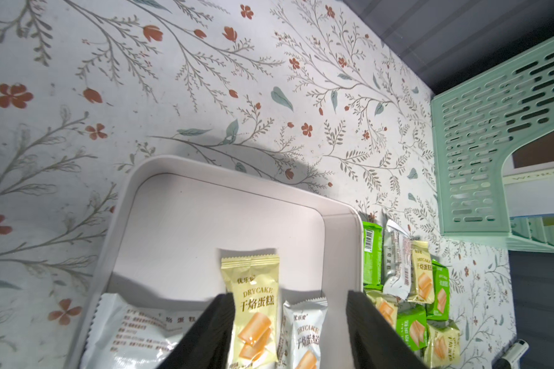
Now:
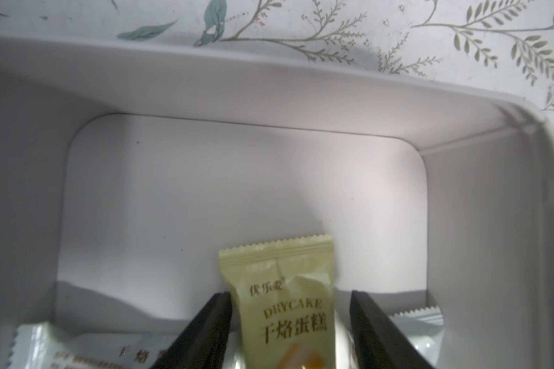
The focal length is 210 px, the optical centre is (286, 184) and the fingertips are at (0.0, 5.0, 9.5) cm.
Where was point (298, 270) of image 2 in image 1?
[261, 272]
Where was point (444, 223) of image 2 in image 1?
[330, 253]
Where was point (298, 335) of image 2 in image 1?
[258, 307]
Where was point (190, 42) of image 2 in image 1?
[217, 142]
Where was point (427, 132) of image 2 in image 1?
[324, 209]
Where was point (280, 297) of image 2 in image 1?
[252, 286]
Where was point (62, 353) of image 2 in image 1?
[132, 310]
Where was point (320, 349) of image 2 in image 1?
[269, 315]
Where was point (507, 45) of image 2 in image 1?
[361, 171]
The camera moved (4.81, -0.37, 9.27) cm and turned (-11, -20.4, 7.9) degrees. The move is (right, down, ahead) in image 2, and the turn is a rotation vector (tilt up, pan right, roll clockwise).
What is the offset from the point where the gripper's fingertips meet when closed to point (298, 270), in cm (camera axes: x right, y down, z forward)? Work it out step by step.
In image 1: (261, 272)
Lens distortion: small
With the camera's turn undone = (261, 272) rotated by (11, 20.4, -7.9) degrees = (346, 227)
Disparity in x = 346 - 298 = 48 px
Pixels from centre = 346 - 286 = 60 px
Depth = (focal length × move right - pixels from centre × move ahead) / disparity = (210 × 4.81 - 60 × 9.27) / 48 = (1010.1 - 556.2) / 48 = 453.9 / 48 = 9.5 cm
Right of the camera ≈ 0.5 cm
Down from the camera ≈ 3.6 cm
Offset = (right, down, depth) - fingertips = (0.5, 3.6, 9.5) - (0.0, 5.0, 9.5) = (0.5, -1.4, 0.0) cm
Between the fingers? maybe
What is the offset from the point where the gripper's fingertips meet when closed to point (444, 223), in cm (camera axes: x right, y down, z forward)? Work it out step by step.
In image 1: (330, 253)
Lens distortion: small
With the camera's turn undone = (330, 253) rotated by (11, 20.4, -7.9) degrees = (422, 205)
Disparity in x = 422 - 444 = -22 px
Pixels from centre = 422 - 286 = 136 px
Depth = (focal length × move right - pixels from centre × move ahead) / disparity = (210 × 4.81 - 136 × 9.27) / (-22) = (1010.1 - 1260.72) / (-22) = -250.62 / (-22) = 11.4 cm
Right of the camera = (x - centre x) × depth / focal length = (444 - 286) × 11.4 / 210 = 8.6 cm
Down from the camera = (y - centre y) × depth / focal length = (223 - 184) × 11.4 / 210 = 2.1 cm
Offset = (right, down, depth) - fingertips = (8.6, 2.1, 11.4) - (0.0, 5.0, 9.5) = (8.6, -2.9, 1.9) cm
Between the fingers? no
